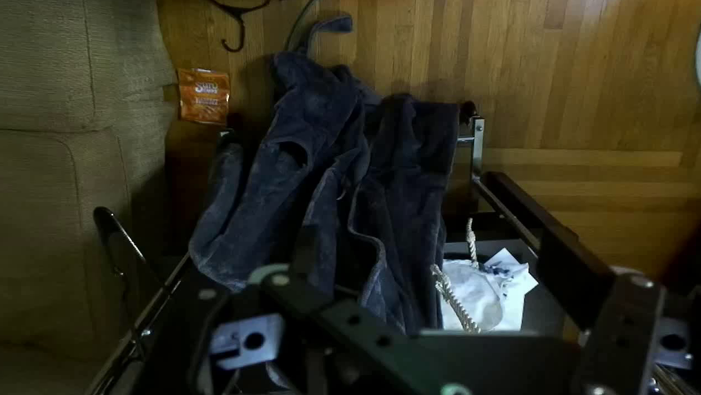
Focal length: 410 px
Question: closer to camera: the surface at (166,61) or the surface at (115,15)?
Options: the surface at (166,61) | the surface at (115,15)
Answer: the surface at (115,15)

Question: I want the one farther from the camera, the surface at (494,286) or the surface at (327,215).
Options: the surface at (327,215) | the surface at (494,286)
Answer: the surface at (494,286)

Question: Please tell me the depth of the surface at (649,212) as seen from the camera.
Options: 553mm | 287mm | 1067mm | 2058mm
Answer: 1067mm

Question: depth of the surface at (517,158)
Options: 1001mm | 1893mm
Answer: 1001mm

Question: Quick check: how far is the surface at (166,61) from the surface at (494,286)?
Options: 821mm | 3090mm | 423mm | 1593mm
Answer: 821mm

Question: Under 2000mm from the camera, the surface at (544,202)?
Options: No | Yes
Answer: Yes

